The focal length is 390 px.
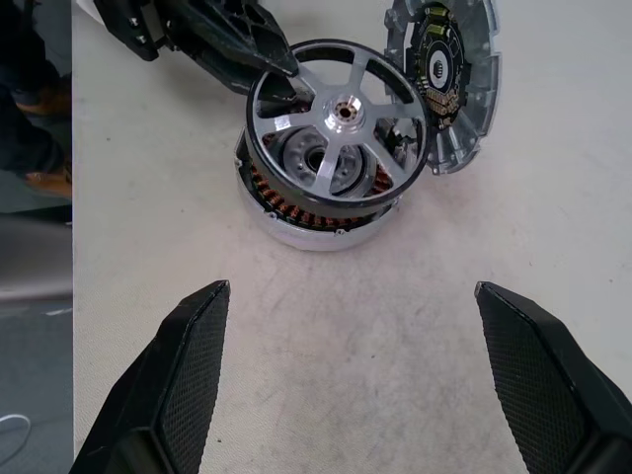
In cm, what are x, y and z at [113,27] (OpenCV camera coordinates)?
(-9.6, -10.0, 18.5)

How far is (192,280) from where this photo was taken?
19.7cm

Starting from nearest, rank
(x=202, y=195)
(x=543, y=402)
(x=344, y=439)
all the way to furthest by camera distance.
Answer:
(x=543, y=402) → (x=344, y=439) → (x=202, y=195)

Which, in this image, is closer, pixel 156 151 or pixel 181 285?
pixel 181 285

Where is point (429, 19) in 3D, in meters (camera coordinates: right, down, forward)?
(0.050, -0.093, 0.167)

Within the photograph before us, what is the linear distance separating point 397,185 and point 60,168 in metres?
0.983

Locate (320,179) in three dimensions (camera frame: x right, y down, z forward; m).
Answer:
(0.003, -0.025, 0.173)

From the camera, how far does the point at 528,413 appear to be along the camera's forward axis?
7.8cm

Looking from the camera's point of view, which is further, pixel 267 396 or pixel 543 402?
pixel 267 396

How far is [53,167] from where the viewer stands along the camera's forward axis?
90.3 centimetres

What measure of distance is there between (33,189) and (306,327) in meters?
1.019

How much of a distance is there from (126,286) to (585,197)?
0.277 meters

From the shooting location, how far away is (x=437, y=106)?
6.84 inches

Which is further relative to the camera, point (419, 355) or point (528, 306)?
point (419, 355)

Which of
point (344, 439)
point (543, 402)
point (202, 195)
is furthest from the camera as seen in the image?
point (202, 195)

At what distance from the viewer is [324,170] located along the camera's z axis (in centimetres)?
17.4

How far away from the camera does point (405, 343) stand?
0.637 feet

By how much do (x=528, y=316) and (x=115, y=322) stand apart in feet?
0.571

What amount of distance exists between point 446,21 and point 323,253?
0.120 metres

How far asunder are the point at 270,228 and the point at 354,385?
0.288 feet

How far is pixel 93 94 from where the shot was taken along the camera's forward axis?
24.3cm

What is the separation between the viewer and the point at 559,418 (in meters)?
0.069

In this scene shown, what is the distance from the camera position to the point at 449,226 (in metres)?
0.226
